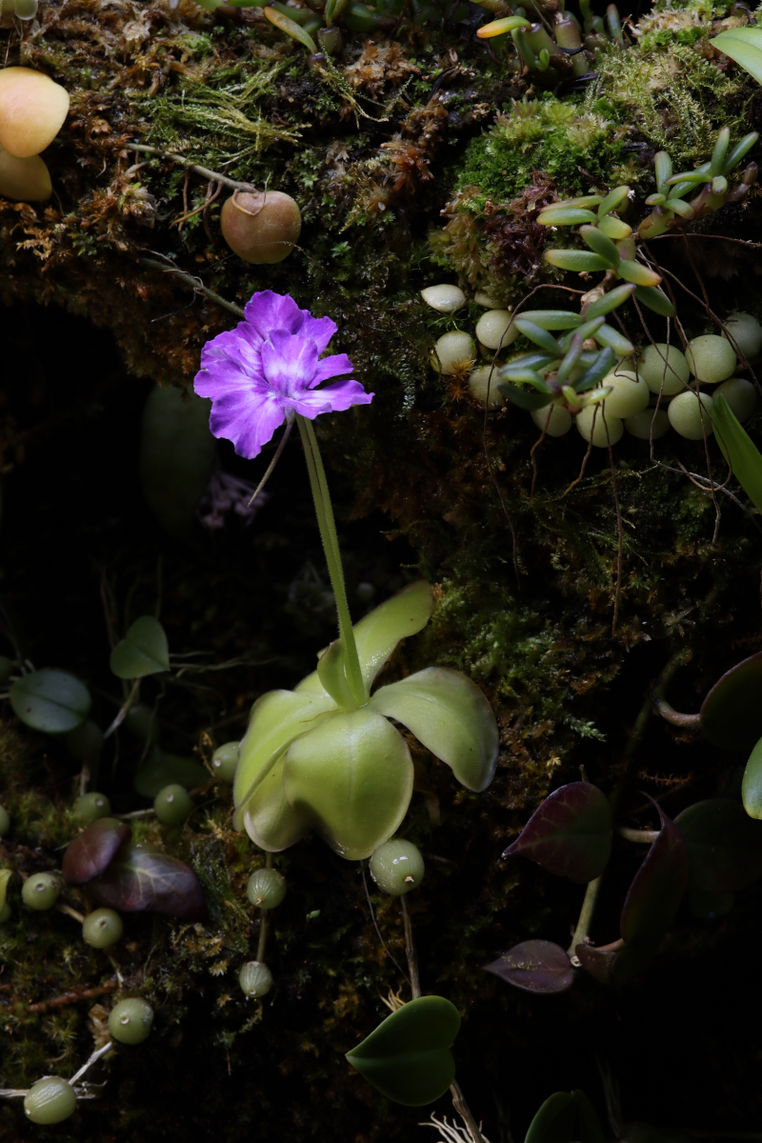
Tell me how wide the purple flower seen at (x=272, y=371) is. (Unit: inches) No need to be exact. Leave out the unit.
1
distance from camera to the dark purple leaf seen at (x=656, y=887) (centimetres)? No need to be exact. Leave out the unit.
20
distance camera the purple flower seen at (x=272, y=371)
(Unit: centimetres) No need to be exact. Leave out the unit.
20
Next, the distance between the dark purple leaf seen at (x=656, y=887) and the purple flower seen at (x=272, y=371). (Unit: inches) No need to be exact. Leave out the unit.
5
